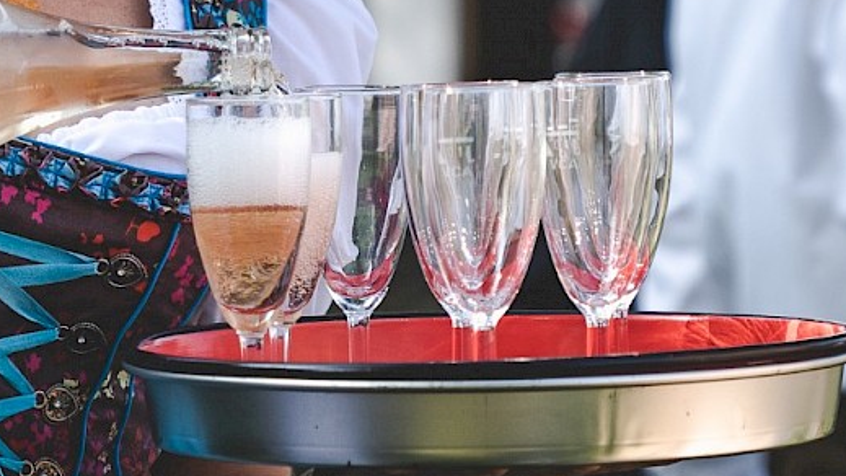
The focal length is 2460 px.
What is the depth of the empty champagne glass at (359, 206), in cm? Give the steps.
Edge pixels: (374, 86), (359, 327)
Actual size ≈ 17.1 cm
Size in the image = √((374 - 359)² + (327 - 86)²) = 241 px
Depth = focal length · actual size / size in the image = 2460 · 17.1 / 241 = 174.5 cm
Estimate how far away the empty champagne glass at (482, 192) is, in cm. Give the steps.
Edge pixels: (471, 82), (482, 330)
Actual size ≈ 17.4 cm
Size in the image = √((482 - 471)² + (330 - 82)²) = 248 px
Depth = focal length · actual size / size in the image = 2460 · 17.4 / 248 = 172.6 cm
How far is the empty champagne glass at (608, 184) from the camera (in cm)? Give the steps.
Edge pixels: (608, 73), (604, 325)
Actual size ≈ 18.1 cm
Size in the image = √((608 - 604)² + (325 - 73)²) = 252 px
Depth = focal length · actual size / size in the image = 2460 · 18.1 / 252 = 176.7 cm
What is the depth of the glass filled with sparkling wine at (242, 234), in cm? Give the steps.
Edge pixels: (248, 94), (248, 345)
Actual size ≈ 16.7 cm
Size in the image = 345 - 94 = 251 px
Depth = focal length · actual size / size in the image = 2460 · 16.7 / 251 = 163.7 cm
